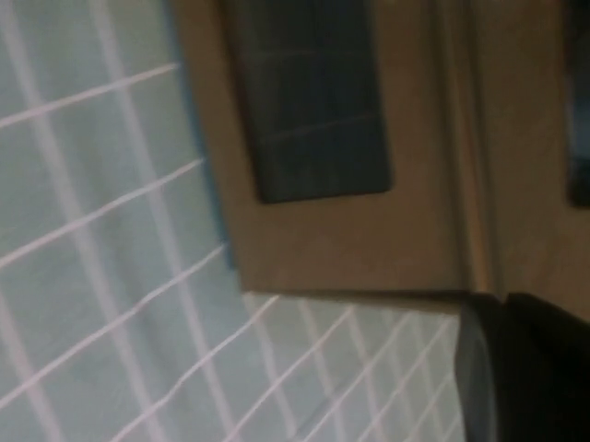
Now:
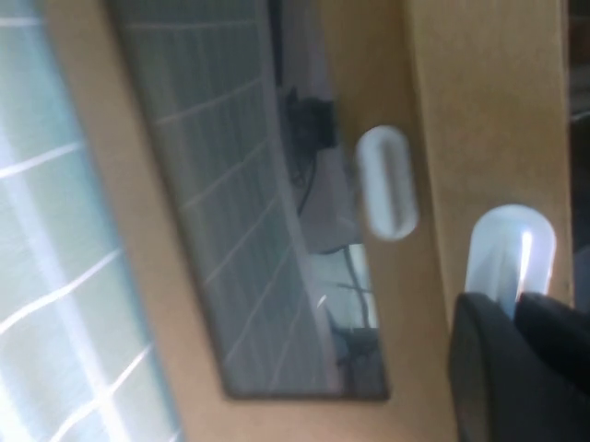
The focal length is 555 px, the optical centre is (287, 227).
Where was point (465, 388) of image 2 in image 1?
on the gripper
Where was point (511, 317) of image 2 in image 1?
on the gripper
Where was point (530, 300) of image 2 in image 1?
on the gripper
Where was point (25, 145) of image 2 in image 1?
out of view
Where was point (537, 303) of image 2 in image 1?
on the gripper
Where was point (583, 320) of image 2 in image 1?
on the gripper
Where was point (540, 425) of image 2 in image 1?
on the gripper
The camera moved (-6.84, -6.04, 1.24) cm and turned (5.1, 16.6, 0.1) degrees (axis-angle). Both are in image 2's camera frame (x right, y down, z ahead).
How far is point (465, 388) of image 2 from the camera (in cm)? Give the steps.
In image 1: it moves with the camera, so can't triangulate
Depth ≈ 10.5 cm
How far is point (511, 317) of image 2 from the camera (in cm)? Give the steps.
In image 1: it moves with the camera, so can't triangulate
Depth ≈ 10.5 cm
